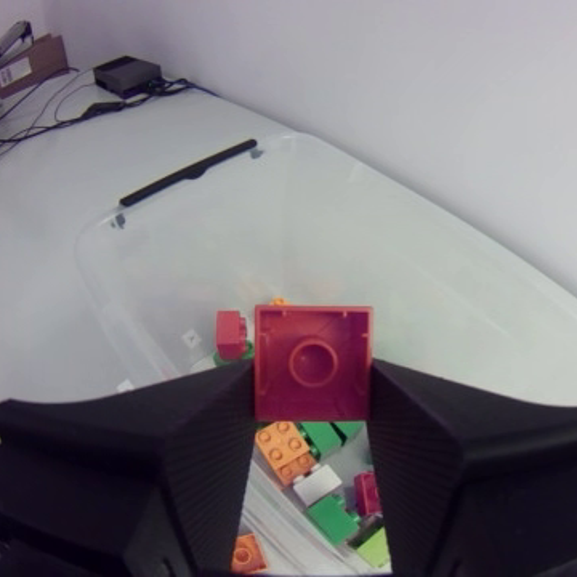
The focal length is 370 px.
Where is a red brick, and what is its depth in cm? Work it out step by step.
Position in the image: (311, 361)
Endpoints: (312, 305), (312, 420)
Span in pixels = 420 - 305 = 115 px
Actual span ≈ 3.3 cm
Depth = focal length * actual span / span in pixels = 370 * 3.3 / 115 = 10.6 cm
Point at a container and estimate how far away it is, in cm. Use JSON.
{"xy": [462, 281], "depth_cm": 21.9}
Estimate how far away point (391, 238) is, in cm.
24.7
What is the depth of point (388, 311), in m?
0.281
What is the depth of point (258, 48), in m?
0.576
